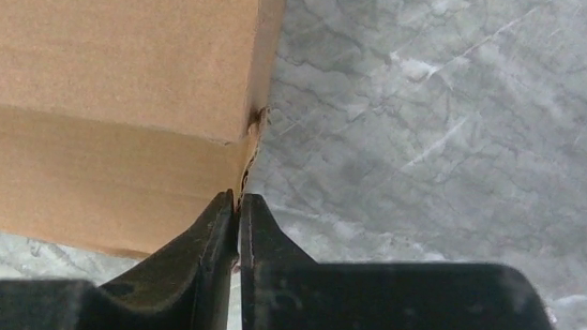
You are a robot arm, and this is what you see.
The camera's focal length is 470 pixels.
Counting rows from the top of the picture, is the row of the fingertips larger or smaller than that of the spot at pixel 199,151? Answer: The row number is larger for the fingertips.
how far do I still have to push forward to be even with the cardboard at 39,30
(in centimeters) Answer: Approx. 1.5 centimeters.
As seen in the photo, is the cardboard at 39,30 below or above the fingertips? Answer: In the photo, the cardboard at 39,30 is above the fingertips.
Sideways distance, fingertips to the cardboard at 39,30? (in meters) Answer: Should be 0.049 meters left.
